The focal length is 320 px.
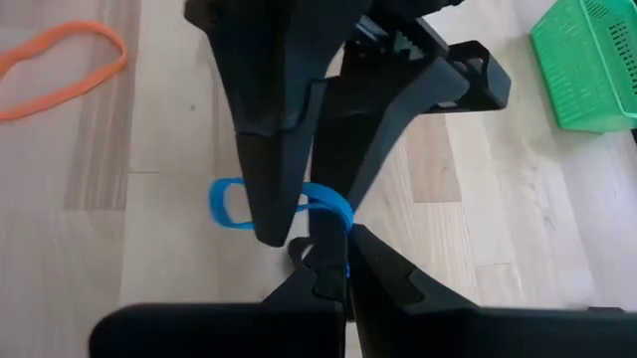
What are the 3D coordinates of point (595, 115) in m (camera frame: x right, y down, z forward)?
(0.261, -0.062, 0.302)

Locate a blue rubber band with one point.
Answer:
(228, 204)

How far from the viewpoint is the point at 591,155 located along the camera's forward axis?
0.349 meters

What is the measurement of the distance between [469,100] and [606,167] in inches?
12.19

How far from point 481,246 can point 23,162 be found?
0.297 metres

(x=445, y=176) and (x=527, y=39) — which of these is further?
(x=527, y=39)

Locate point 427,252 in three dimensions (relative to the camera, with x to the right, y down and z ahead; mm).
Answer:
(77, 52, 234)

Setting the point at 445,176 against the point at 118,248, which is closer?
the point at 118,248

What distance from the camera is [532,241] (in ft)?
0.911

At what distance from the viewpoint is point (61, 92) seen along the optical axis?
172 millimetres

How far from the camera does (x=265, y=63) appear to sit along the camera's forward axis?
3.62 inches

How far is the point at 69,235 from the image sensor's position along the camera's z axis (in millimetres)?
156

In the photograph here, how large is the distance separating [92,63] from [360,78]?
0.521ft

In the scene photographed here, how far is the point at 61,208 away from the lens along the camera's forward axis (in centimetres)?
15.8

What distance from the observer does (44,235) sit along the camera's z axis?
15.3 cm

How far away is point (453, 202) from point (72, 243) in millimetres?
248

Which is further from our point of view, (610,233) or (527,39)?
(527,39)

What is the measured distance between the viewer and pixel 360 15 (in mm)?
85
